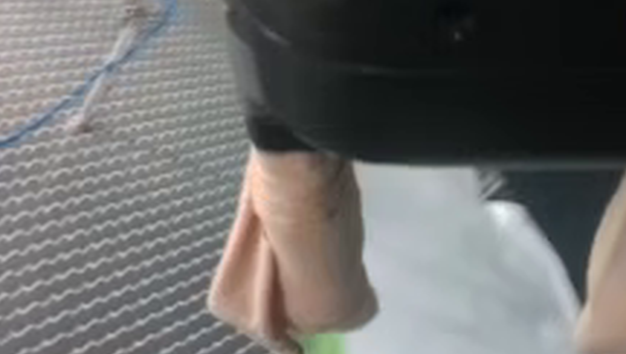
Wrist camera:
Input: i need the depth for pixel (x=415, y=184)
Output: 40.2 inches.
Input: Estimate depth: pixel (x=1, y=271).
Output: 23.6 inches.
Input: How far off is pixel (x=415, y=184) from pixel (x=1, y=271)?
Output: 20.9 inches.
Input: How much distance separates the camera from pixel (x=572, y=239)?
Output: 41.8 inches.
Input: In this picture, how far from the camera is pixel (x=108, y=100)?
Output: 32.1 inches.
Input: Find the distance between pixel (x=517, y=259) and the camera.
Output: 40.5 inches.
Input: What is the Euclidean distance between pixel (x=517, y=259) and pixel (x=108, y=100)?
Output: 19.7 inches.
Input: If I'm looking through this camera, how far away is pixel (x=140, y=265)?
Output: 26.4 inches.
